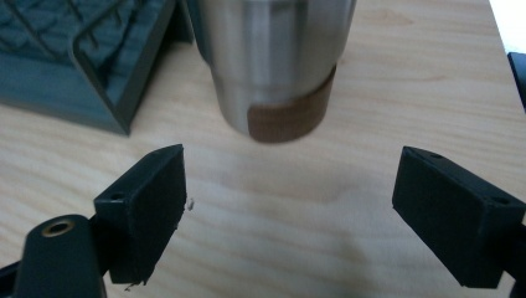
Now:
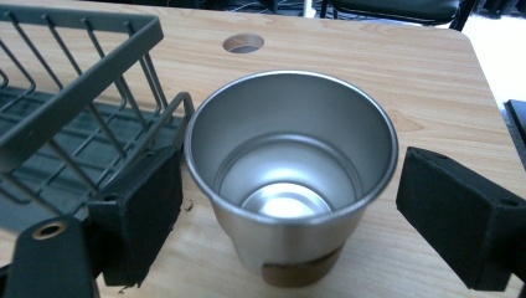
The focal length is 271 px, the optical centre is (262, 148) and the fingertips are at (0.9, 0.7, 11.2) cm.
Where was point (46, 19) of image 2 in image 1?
out of view
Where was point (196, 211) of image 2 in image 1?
[185, 87]
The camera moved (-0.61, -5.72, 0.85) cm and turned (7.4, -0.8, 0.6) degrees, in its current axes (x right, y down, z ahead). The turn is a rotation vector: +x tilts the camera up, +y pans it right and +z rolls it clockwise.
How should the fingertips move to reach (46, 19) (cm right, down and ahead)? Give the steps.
Same point in image 1: out of view, so can't triangulate
Depth by eye ≈ 14.9 cm
Right of the camera ≈ -12.0 cm
Down from the camera ≈ -7.2 cm
From the fingertips = (right, down, depth) − fingertips = (-12.0, -7.2, 14.9) − (0.9, 0.7, 11.2) = (-12.9, -7.9, 3.7) cm
Between the fingers? no
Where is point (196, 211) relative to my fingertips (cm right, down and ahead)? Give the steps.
Same point in image 1: (185, 87)
Lens distortion: small
Corrected for the turn = (185, 87) rotated by (-7.4, 0.8, -0.6) degrees = (190, 124)
Shift in y = 124 − 211 = -87 px
Pixels from centre = 124 − 148 = -24 px
Depth = (focal length × move down − pixels from centre × move ahead) / shift = (271 × (-5.72) − (-24) × 0.85) / (-87) = (-1550.12 − (-20.4)) / (-87) = -1529.72 / (-87) = 17.6 cm
Right of the camera = (x − centre x) × depth / focal length = (196 − 262) × 17.6 / 271 = -4.3 cm
Down from the camera = (y − centre y) × depth / focal length = (211 − 148) × 17.6 / 271 = 4.1 cm
From the fingertips = (right, down, depth) − fingertips = (-4.3, 4.1, 17.6) − (0.9, 0.7, 11.2) = (-5.2, 3.4, 6.4) cm
Between the fingers? no
